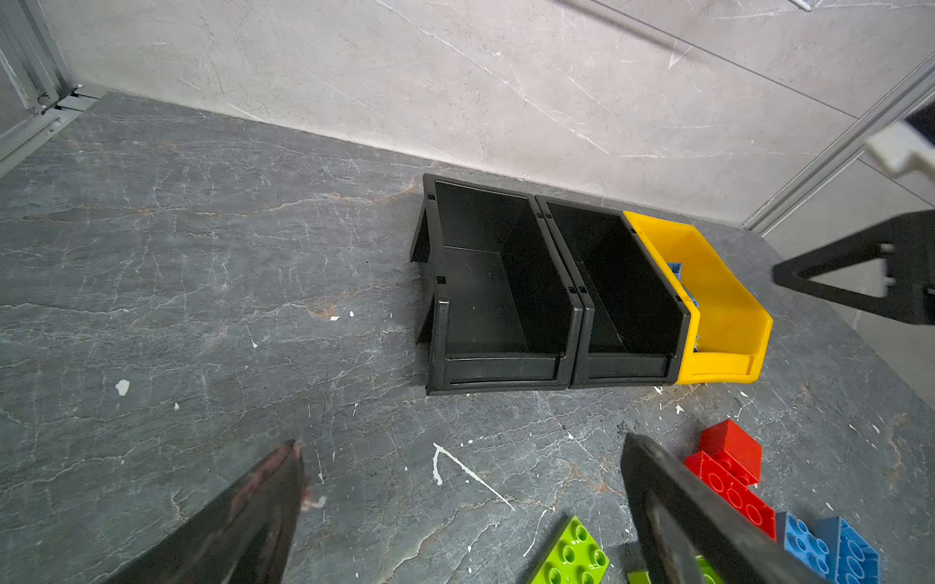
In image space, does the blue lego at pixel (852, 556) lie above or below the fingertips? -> In the frame, the blue lego at pixel (852, 556) is below the fingertips.
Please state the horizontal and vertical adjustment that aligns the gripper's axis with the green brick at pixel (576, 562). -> 2.8in right and 6.3in down, roughly.
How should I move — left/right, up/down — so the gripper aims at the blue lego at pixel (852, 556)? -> Just 12.4in right and 8.7in down.
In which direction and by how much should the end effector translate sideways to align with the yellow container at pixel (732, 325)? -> Roughly 11.9in right for the yellow container.
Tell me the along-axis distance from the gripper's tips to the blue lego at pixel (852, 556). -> Around 3.0in to go.
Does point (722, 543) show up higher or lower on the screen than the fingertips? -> In the picture, point (722, 543) appears lower than the fingertips.
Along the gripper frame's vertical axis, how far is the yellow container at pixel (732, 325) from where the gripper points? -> You'd move 4.8in down.
